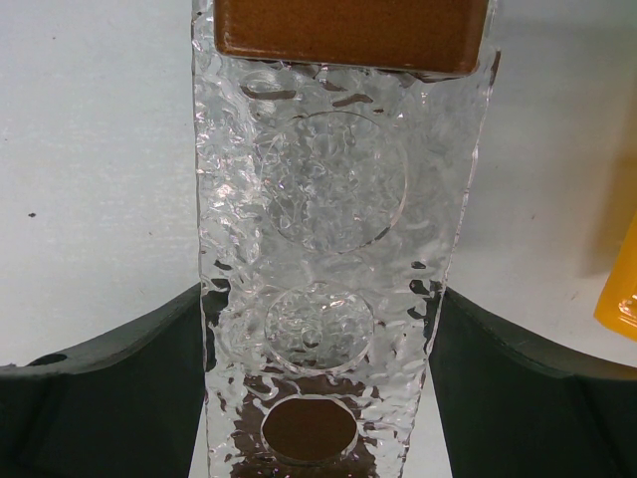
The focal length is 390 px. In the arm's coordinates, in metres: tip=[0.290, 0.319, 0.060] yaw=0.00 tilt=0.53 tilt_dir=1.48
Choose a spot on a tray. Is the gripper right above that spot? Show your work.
Tray: at (333, 190)
Going straight down, the gripper lands at: (319, 285)
Error right in the image ≈ 0.003 m
Error up in the image ≈ 0.044 m
Image right, in the arm's axes = (cos(yaw), sin(yaw)) = (cos(0.00), sin(0.00)) = (1.000, 0.000)
Image up, in the arm's axes = (-sin(yaw), cos(yaw)) = (0.000, 1.000)
Move = error right · image right + error up · image up = 0.003 · (1.000, 0.000) + 0.044 · (0.000, 1.000) = (0.003, 0.044) m
Target = tip + move = (0.290, 0.319) + (0.003, 0.044) = (0.293, 0.363) m
Length of the move = √(0.003² + 0.044²) = 0.044 m
Lined up (within 0.02 m)? 0.044 ≥ 0.02, so no
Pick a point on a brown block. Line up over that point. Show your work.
Brown block: at (348, 30)
Going straight down, the gripper lands at: (319, 285)
Error right in the image ≈ 0.006 m
Error up in the image ≈ 0.082 m
Image right, in the arm's axes = (cos(yaw), sin(yaw)) = (cos(0.00), sin(0.00)) = (1.000, 0.000)
Image up, in the arm's axes = (-sin(yaw), cos(yaw)) = (0.000, 1.000)
Move = error right · image right + error up · image up = 0.006 · (1.000, 0.000) + 0.082 · (0.000, 1.000) = (0.006, 0.082) m
Target = tip + move = (0.290, 0.319) + (0.006, 0.082) = (0.296, 0.401) m
Length of the move = √(0.006² + 0.082²) = 0.082 m
Lined up before moving (within 0.02 m)? 0.082 ≥ 0.02, so no
